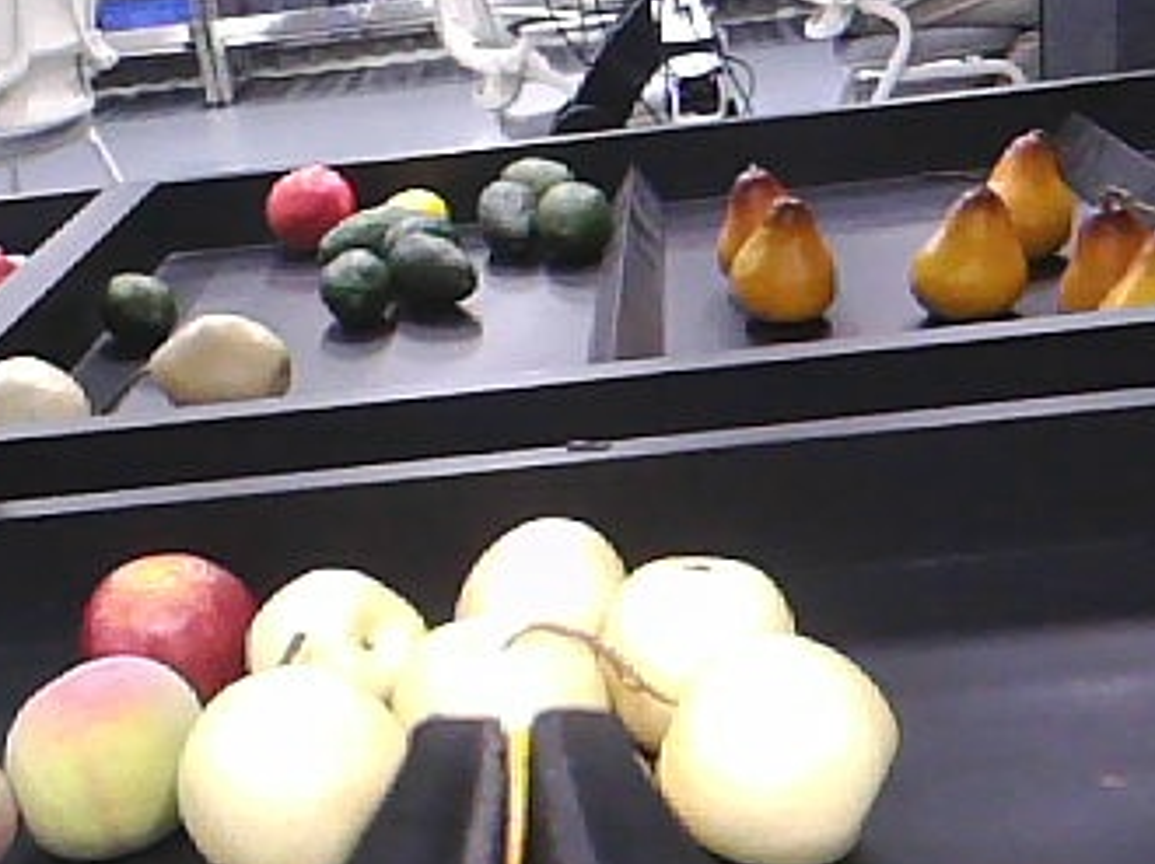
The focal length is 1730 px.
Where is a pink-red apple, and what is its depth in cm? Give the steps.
Location: (313, 197)
Opposite edges: (274, 236), (339, 171)
Size in pixels = √((339 − 274)² + (236 − 171)²) = 92 px
Real size ≈ 8.2 cm
Distance = focal length × real size / size in pixels = 1730 × 8.2 / 92 = 154.2 cm
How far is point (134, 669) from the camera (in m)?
0.690
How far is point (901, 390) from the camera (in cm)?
92.6
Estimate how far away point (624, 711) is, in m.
0.668
